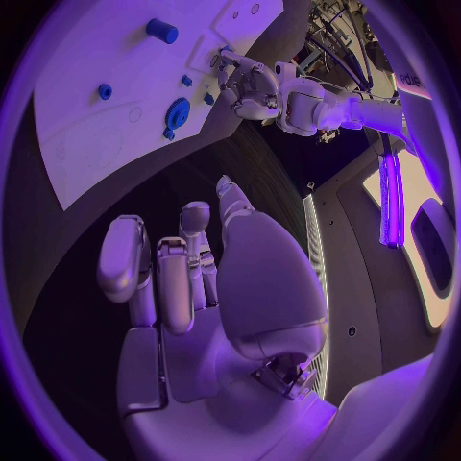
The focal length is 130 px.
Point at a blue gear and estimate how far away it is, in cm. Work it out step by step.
Position in the image: (177, 115)
Endpoints: (171, 129), (184, 98)
Span in pixels = √((184 - 171)² + (129 - 98)²) = 34 px
Physical span ≈ 5.7 cm
Distance from the camera = focal length × physical span / span in pixels = 130 × 5.7 / 34 = 21.8 cm
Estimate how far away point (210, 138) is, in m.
0.508
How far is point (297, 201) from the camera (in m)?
2.175
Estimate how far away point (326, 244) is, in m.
1.519
